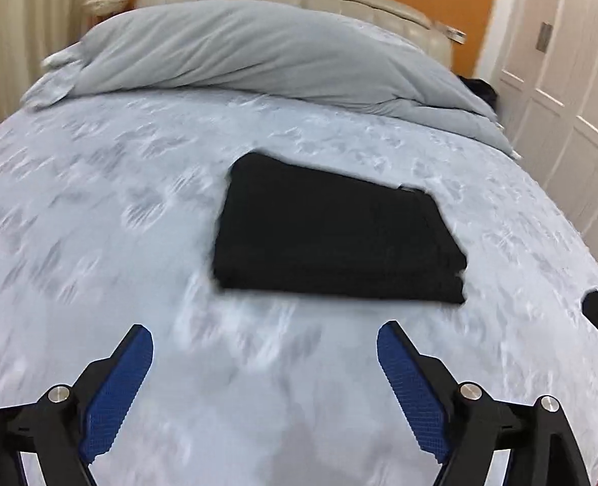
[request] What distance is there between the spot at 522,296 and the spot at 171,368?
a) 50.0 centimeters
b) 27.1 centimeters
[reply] a) 50.0 centimeters
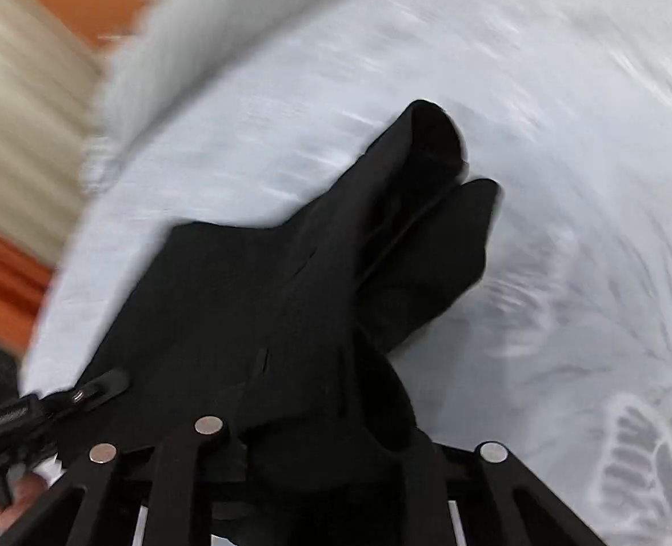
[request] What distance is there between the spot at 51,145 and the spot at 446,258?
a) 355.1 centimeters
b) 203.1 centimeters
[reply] b) 203.1 centimeters
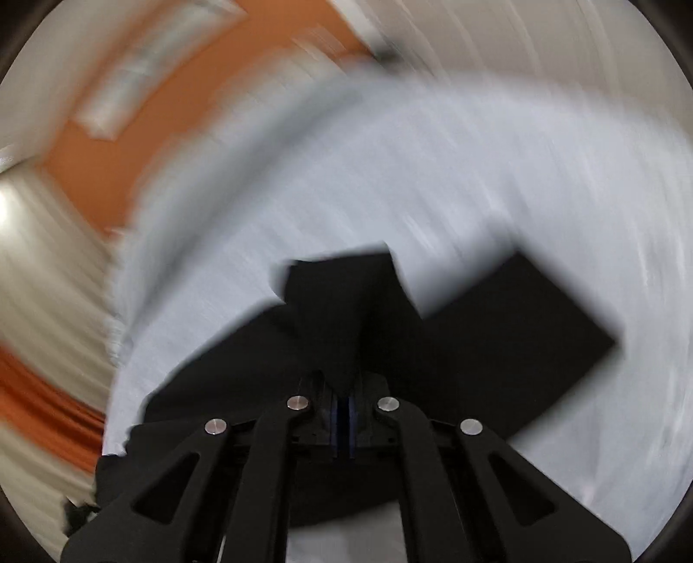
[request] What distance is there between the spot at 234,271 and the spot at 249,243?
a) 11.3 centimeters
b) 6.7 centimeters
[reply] a) 11.3 centimeters
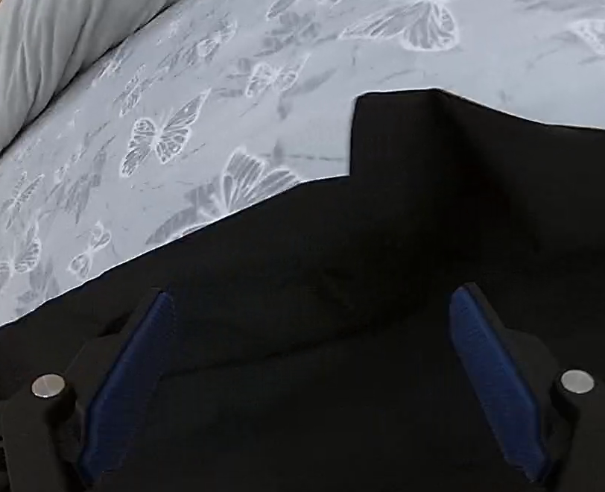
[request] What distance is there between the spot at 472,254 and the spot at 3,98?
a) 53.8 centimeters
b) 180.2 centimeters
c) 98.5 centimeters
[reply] c) 98.5 centimeters
